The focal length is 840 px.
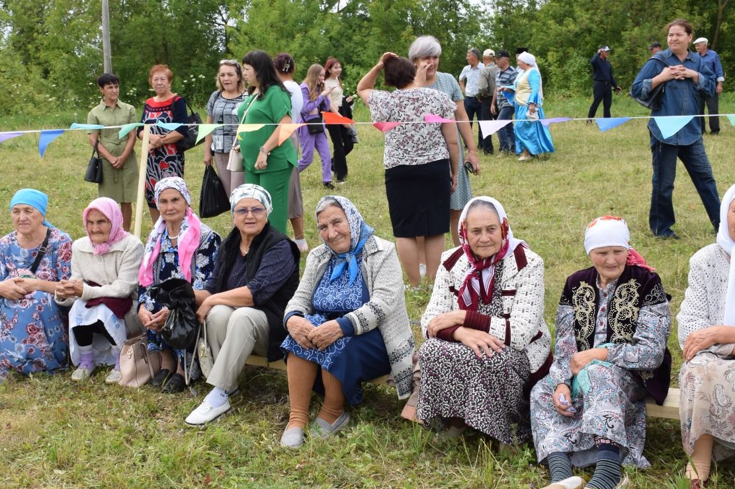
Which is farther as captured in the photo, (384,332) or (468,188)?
(468,188)

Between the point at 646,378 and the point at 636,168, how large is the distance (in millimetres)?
7479

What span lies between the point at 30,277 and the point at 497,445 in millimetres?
3109

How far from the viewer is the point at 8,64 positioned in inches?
1431

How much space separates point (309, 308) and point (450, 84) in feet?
9.70

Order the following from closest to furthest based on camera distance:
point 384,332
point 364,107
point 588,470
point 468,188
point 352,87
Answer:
point 588,470 → point 384,332 → point 468,188 → point 364,107 → point 352,87

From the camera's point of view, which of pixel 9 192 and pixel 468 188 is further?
pixel 9 192

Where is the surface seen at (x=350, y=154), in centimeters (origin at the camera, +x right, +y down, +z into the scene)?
(-28, -145, 1359)

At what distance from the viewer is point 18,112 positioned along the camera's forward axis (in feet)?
99.9

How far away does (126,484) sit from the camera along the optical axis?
381cm

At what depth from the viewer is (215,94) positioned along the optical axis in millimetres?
7596

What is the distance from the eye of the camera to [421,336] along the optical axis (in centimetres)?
553

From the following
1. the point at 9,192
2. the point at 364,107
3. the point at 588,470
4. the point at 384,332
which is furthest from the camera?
the point at 364,107

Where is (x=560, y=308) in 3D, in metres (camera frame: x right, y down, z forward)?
(0.92, 0.30, 4.05)

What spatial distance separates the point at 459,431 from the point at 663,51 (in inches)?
170

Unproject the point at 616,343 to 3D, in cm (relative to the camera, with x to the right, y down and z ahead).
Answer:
(112, 44, 384)

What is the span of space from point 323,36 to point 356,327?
2572 cm

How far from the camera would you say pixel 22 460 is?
4091mm

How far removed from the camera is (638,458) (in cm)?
371

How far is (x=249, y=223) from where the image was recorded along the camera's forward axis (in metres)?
4.81

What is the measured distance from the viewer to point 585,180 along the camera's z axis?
10.4 metres

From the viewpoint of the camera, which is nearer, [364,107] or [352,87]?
[364,107]

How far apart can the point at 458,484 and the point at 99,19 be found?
31.6 m
